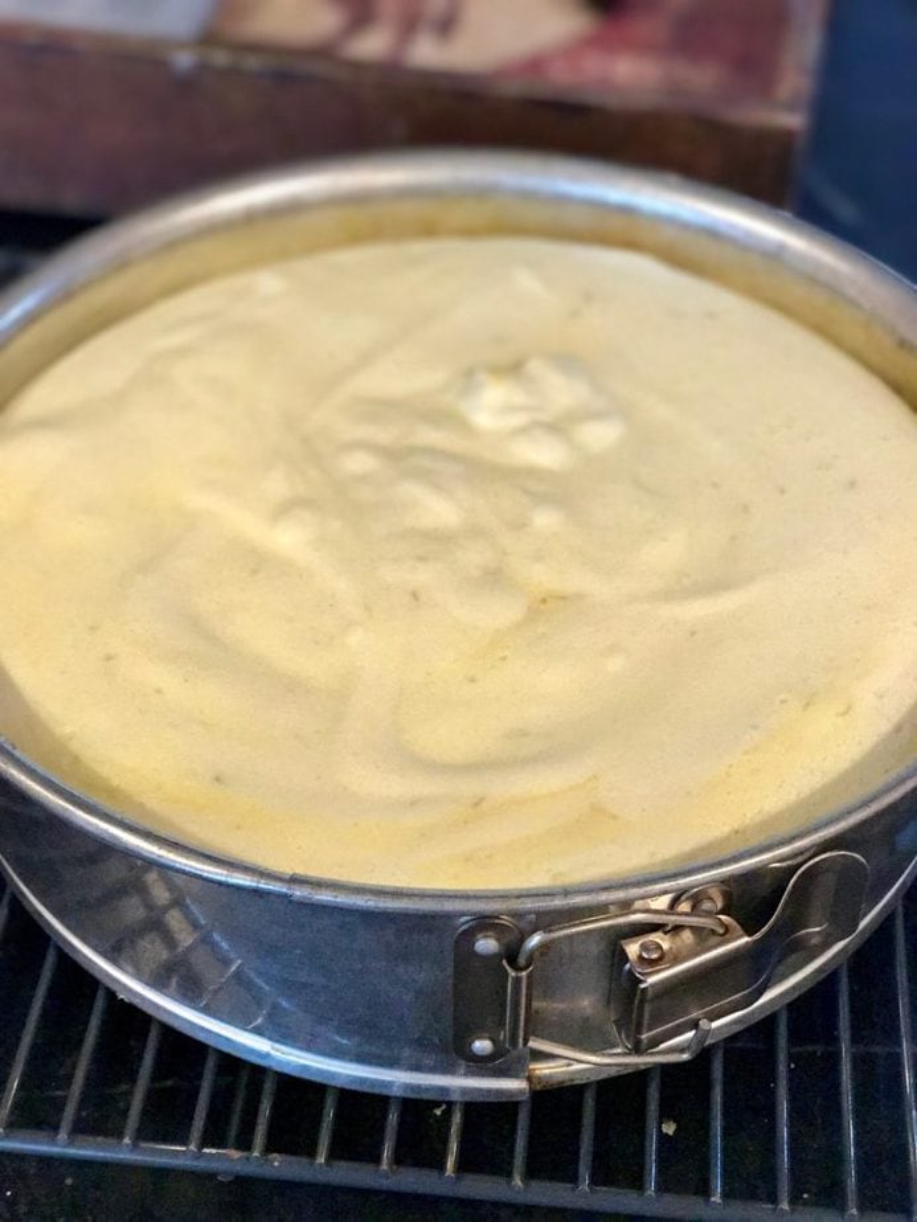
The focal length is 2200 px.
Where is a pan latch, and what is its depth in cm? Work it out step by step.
Position in the image: (649, 966)
Edge pixels: (454, 1017), (859, 910)
Size in pixels = sqrt((859 - 454)^2 + (1017 - 910)^2) = 419 px
True size: about 9.5 cm
Depth = focal length * true size / size in pixels = 2200 * 9.5 / 419 = 49.9 cm
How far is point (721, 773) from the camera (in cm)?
52.9
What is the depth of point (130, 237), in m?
0.661
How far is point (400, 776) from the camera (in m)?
0.532
